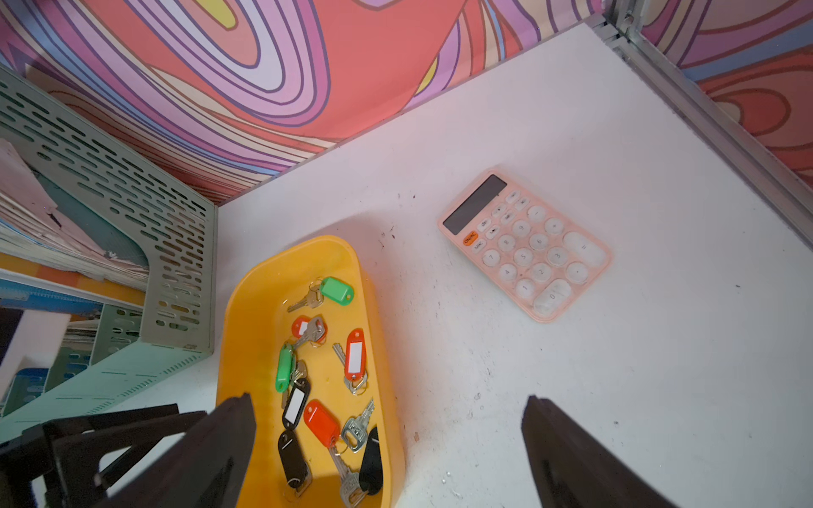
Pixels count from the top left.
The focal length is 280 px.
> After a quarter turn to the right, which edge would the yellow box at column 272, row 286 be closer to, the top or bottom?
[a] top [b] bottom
a
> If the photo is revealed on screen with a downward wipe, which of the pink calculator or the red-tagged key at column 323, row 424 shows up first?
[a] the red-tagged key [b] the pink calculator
b
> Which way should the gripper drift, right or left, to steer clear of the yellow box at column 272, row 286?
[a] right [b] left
a
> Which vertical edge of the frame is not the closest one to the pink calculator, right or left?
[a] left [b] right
a
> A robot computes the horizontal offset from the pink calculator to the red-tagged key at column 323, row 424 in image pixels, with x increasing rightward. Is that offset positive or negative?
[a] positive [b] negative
b
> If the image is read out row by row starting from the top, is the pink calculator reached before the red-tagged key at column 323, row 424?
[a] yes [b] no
a
